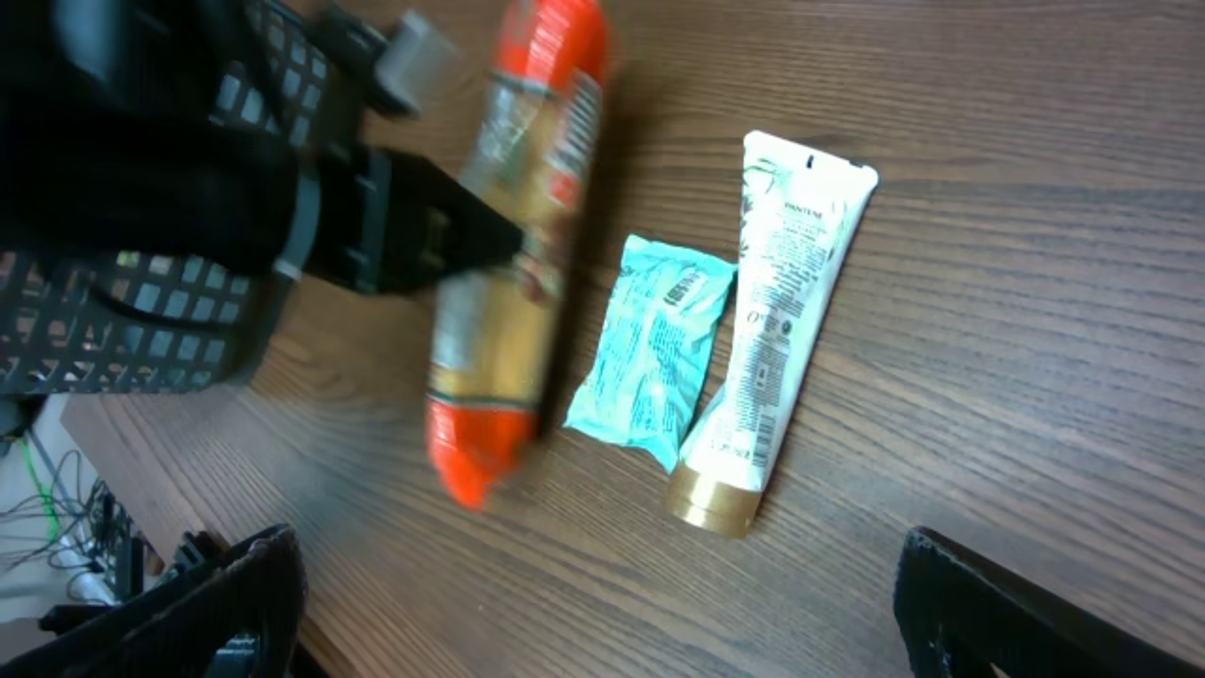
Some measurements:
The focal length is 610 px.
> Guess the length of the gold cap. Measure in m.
~0.044 metres
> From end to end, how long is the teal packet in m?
~0.122 metres
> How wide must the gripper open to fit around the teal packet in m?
~0.063 metres
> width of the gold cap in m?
~0.024 metres
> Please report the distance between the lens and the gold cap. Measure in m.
~0.302 metres
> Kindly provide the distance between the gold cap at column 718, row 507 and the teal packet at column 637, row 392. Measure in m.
~0.080 metres
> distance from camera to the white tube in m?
~0.315 metres
